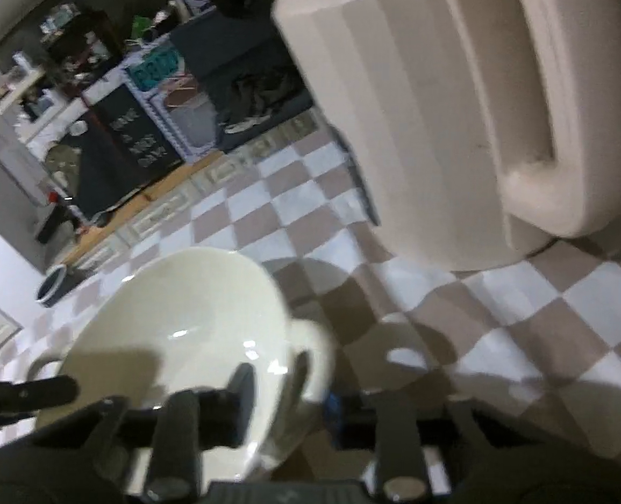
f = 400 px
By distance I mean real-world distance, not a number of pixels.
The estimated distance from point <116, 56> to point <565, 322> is 198.9 centimetres.
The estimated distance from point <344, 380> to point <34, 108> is 201.7 centimetres.
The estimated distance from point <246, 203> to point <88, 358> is 21.5 centimetres.
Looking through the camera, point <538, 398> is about 15.5 centimetres away.
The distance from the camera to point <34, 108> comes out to 151.4 centimetres.
